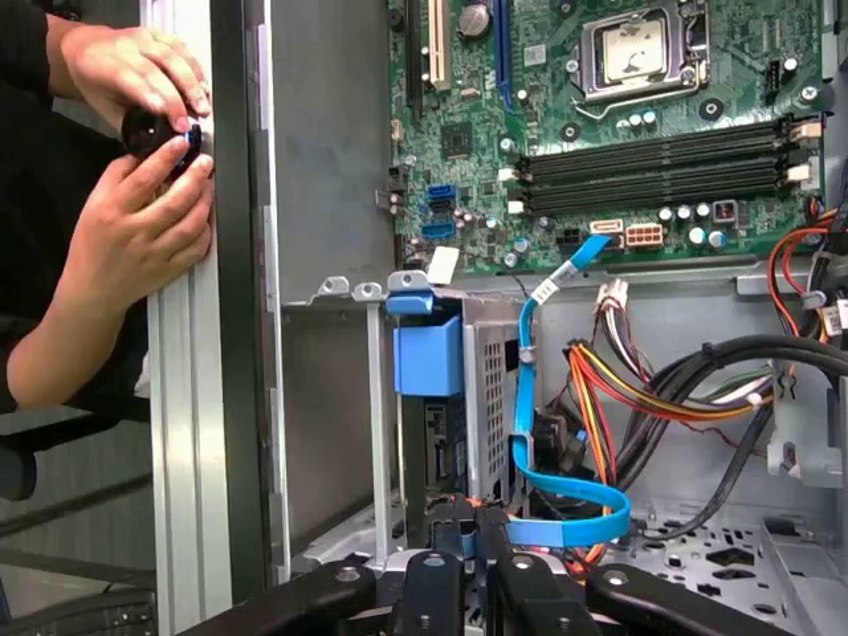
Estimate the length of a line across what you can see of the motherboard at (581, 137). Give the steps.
Actual span ≈ 24.6 cm
Edge pixels: (391, 137), (820, 137)
Span in pixels = 820 - 391 = 429 px
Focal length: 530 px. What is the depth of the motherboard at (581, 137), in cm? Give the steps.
Depth = focal length * actual span / span in pixels = 530 * 24.6 / 429 = 30.4 cm
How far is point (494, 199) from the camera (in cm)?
33.9
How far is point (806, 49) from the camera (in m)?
0.270
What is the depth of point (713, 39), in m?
0.286
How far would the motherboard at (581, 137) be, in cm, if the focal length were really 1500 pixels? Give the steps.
Depth = focal length * actual span / span in pixels = 1500 * 24.6 / 429 = 86.0 cm
